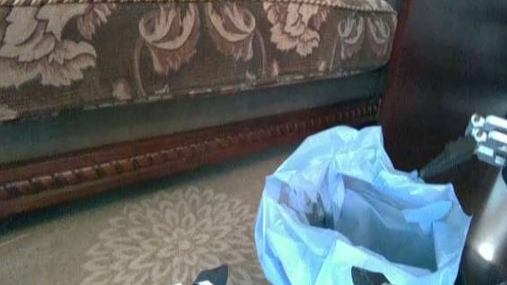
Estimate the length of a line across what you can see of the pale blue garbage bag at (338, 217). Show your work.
Actual size ≈ 24.0 cm
Edge pixels: (260, 202), (463, 241)
Size in the image = sqrt((463 - 260)^2 + (241 - 202)^2) = 207 px
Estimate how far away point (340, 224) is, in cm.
45.5
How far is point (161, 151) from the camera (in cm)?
77.3
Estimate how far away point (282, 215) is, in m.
0.354
